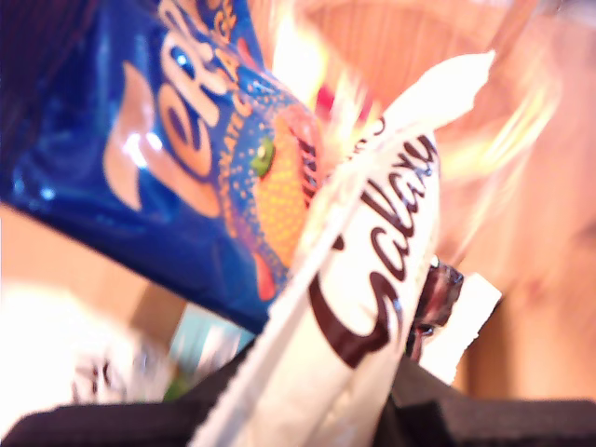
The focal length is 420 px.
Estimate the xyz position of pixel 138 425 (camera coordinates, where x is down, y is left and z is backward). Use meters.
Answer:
(0.025, 0.022, -0.055)

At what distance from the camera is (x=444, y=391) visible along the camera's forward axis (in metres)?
0.08

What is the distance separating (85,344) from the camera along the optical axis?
0.22 meters

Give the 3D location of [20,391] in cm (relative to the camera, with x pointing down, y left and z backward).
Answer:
(8.0, 13.9, -20.6)

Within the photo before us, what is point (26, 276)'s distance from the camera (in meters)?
0.24

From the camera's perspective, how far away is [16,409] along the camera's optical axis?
0.20 m

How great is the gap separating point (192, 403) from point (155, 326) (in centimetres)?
19.1

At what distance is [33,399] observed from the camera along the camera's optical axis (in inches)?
8.08

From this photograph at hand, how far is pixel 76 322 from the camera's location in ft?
0.75

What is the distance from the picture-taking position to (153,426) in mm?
54

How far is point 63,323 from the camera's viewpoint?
0.23m

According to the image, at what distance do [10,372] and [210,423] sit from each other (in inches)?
8.12

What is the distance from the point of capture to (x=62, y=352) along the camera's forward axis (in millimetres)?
220

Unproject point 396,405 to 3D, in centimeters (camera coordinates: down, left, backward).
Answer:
(3.2, -1.7, -7.8)
